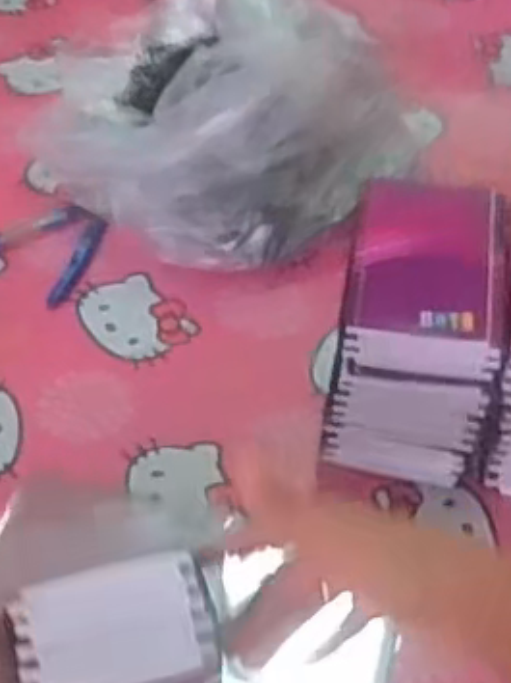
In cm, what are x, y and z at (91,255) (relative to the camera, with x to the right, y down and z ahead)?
(-12.8, -6.6, 84.5)

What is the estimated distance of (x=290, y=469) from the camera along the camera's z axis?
28.67 inches

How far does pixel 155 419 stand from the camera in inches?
29.56

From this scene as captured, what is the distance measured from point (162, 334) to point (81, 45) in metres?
0.307

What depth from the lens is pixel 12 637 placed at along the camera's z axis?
0.486 meters

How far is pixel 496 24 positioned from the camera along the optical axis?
1.078 meters

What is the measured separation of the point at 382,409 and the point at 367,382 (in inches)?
0.87

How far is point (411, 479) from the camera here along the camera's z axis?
706 mm

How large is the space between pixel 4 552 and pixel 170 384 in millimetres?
188

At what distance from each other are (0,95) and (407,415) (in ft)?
1.721

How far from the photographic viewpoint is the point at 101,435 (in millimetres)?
741

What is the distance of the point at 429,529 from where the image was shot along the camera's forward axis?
27.32 inches

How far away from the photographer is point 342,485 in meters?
0.719

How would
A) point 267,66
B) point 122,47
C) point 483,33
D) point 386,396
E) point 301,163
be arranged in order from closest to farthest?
point 386,396, point 267,66, point 301,163, point 122,47, point 483,33

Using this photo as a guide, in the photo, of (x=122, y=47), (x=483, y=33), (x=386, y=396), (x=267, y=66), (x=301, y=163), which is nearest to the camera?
(x=386, y=396)

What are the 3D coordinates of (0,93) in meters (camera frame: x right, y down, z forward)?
(-0.229, -0.222, 0.982)

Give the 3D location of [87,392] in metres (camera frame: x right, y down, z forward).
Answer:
(-0.120, 0.037, 0.766)

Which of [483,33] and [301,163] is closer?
[301,163]

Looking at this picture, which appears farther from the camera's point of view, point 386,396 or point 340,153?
point 340,153

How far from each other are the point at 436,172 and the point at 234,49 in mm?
248

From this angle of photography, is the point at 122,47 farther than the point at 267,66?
Yes

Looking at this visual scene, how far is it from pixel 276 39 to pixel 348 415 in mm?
261

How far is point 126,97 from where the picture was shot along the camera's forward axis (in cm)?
91.2
